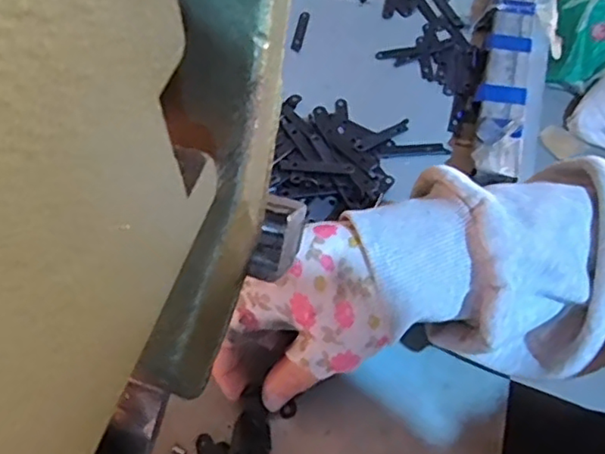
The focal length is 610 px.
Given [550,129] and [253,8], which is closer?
[253,8]

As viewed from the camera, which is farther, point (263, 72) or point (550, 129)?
point (550, 129)

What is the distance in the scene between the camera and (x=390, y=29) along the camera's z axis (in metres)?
0.516

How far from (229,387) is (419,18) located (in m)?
0.357

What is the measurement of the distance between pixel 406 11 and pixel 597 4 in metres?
1.303

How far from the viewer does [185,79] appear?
0.142 metres

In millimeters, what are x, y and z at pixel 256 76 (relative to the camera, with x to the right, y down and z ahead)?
(-11, -35, 139)

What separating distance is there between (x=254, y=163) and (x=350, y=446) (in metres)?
0.222

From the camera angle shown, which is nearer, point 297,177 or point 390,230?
point 390,230

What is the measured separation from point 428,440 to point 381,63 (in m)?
0.293

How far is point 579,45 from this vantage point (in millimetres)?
1611

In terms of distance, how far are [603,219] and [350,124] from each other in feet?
0.641

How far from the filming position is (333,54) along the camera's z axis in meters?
0.495

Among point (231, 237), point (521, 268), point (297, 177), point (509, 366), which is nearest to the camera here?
point (231, 237)

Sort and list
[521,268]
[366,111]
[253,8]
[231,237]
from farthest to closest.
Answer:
1. [366,111]
2. [521,268]
3. [231,237]
4. [253,8]

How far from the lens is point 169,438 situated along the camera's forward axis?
0.327m

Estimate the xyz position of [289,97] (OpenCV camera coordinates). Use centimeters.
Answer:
(-1.1, -9.8, 46.3)

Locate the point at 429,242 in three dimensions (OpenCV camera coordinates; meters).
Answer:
(0.059, 0.007, 0.291)

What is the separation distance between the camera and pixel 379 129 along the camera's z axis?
449 mm

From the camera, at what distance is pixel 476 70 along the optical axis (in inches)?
18.65

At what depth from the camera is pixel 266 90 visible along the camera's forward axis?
0.142 meters

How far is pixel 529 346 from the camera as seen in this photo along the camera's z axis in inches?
13.08

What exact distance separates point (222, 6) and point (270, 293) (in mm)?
175
